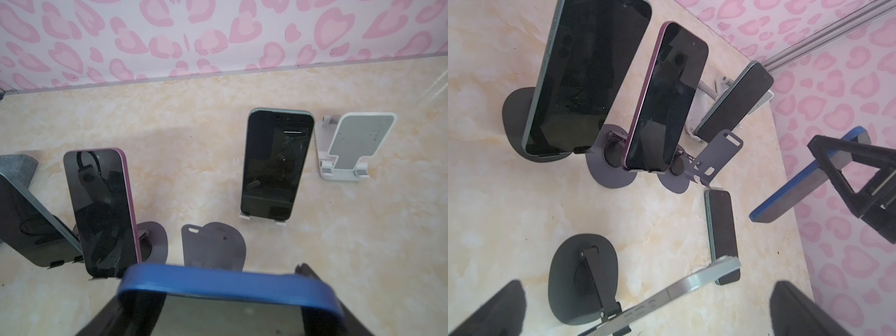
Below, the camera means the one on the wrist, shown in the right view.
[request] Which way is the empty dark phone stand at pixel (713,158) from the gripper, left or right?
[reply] Right
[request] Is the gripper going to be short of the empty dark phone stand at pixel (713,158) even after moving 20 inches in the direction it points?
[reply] No
